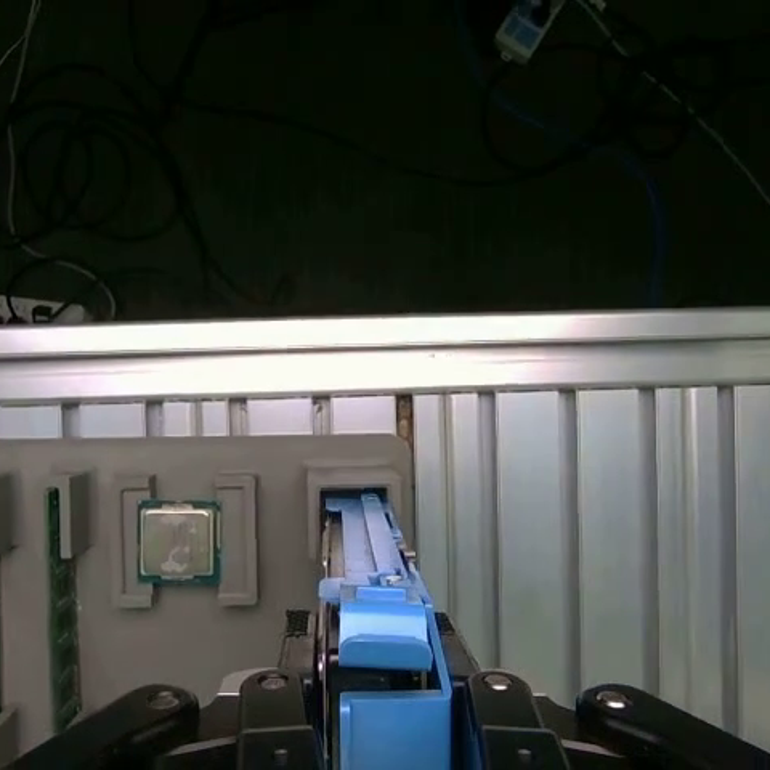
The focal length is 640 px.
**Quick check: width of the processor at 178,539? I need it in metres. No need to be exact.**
roughly 0.04 m

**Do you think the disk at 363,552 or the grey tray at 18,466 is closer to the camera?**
the disk

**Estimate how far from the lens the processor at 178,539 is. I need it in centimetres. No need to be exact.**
roughly 28 cm

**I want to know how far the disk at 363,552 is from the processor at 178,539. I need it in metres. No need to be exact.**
roughly 0.13 m

